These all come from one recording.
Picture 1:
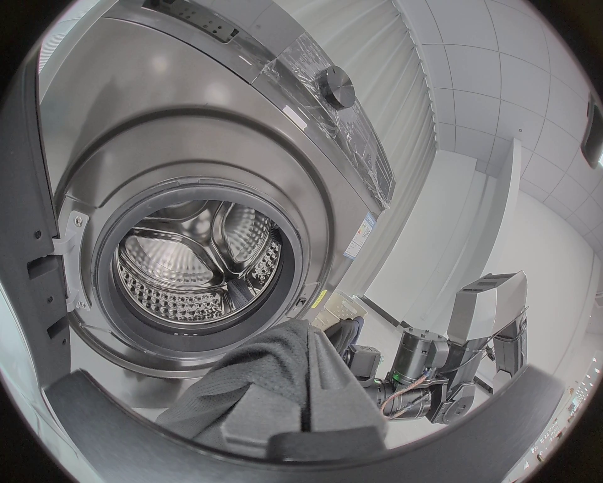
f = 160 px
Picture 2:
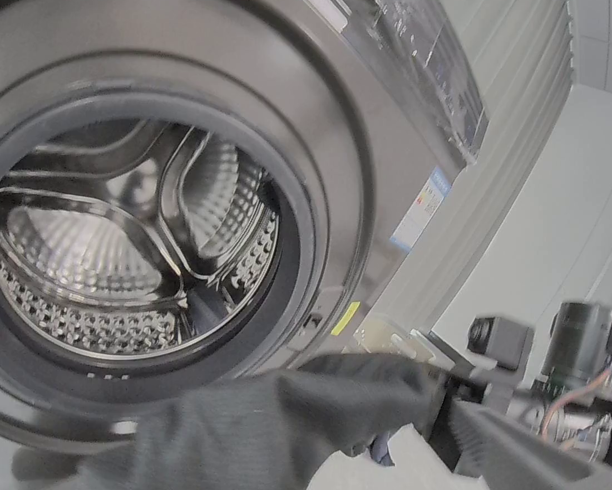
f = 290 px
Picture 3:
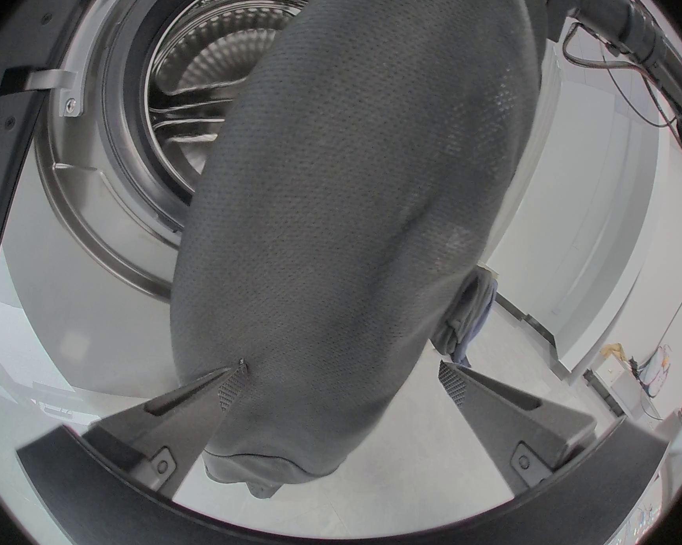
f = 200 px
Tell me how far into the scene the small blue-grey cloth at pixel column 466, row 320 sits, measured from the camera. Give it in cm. 48.5
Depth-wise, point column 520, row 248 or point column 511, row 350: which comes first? point column 511, row 350
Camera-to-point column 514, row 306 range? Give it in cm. 170.7
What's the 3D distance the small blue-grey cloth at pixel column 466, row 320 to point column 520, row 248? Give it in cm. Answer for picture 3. 193.5
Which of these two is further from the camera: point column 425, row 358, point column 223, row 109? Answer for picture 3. point column 425, row 358
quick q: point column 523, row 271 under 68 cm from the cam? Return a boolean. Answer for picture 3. false
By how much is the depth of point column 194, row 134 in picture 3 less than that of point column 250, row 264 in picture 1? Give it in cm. 29.6
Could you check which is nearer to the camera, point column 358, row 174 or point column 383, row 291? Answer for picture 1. point column 358, row 174
